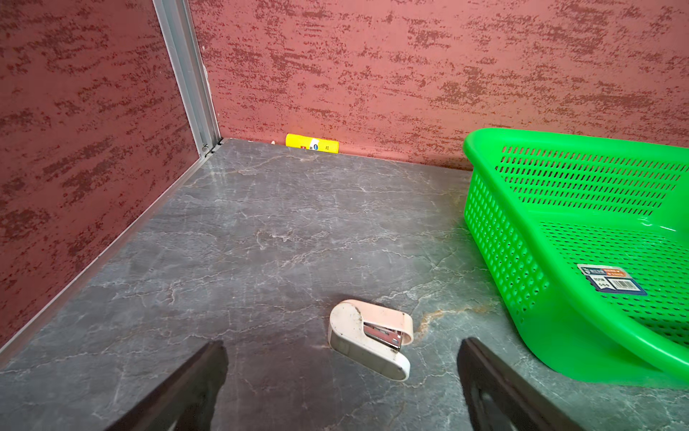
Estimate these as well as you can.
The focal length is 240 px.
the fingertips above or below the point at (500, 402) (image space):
Above.
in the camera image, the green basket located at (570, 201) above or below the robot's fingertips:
Above.
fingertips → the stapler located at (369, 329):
9.8 cm.
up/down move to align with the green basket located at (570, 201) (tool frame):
Down 4.6 cm.
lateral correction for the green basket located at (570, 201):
Right.
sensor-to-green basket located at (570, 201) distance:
33.0 cm.
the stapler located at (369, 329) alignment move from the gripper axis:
Right 2.2 cm, down 7.0 cm.
